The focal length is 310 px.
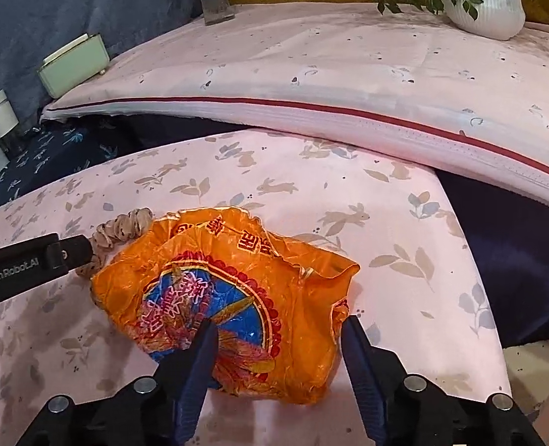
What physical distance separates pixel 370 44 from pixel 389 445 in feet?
1.326

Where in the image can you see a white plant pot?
[489,3]

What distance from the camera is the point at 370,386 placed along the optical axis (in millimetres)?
75

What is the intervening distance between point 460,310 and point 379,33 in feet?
1.341

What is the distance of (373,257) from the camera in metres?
0.157

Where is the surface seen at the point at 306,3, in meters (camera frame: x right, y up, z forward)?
(0.094, 0.680, 0.767)

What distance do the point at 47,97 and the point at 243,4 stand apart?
2.359ft

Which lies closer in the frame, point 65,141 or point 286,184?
point 286,184

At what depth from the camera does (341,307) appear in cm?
12.6

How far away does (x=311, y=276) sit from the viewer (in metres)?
0.136

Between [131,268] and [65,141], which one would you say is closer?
[131,268]

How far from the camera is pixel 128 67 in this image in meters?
0.598

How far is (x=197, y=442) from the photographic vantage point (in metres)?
0.107

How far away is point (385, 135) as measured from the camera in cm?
20.5

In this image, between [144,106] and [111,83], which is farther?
[111,83]

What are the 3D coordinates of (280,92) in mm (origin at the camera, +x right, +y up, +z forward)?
(5, 111, 246)

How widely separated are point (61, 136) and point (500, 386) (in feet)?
2.790

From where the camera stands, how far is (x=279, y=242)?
0.152m
